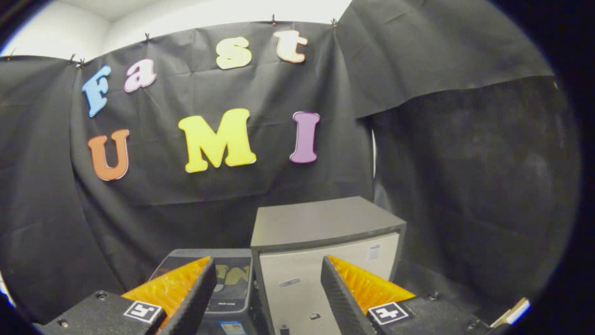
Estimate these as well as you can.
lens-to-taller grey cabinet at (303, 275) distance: 425 mm
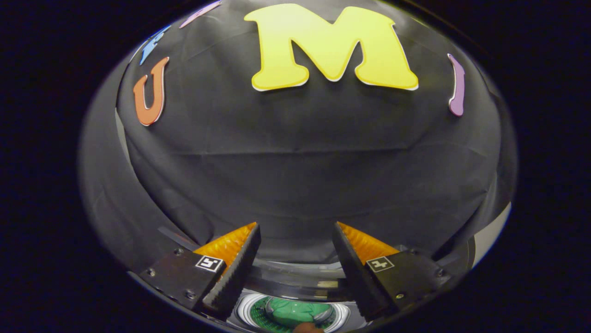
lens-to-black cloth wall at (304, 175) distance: 413 mm
